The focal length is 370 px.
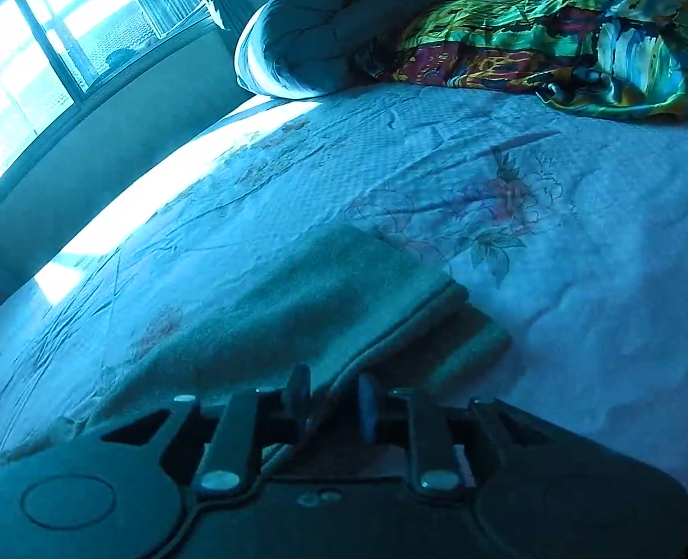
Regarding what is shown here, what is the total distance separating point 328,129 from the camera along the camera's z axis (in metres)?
0.502

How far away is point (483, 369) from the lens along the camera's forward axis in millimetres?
154

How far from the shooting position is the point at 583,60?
0.292m

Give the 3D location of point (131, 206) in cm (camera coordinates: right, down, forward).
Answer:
(-51.5, -18.0, 78.9)

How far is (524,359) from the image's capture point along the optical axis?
150 millimetres

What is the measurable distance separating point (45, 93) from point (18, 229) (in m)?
0.715

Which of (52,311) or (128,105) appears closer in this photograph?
(52,311)

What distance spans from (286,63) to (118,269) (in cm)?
46.3

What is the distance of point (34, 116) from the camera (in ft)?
4.226

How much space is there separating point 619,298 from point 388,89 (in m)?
0.511

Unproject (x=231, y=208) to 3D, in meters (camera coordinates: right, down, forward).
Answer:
(-0.139, -0.088, 0.440)

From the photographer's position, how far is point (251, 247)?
32.7cm

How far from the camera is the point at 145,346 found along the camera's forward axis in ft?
0.948

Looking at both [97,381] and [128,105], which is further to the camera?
[128,105]

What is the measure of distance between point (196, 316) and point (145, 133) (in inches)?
61.62

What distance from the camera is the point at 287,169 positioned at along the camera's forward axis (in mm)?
451

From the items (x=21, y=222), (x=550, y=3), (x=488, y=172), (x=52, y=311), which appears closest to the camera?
(x=488, y=172)
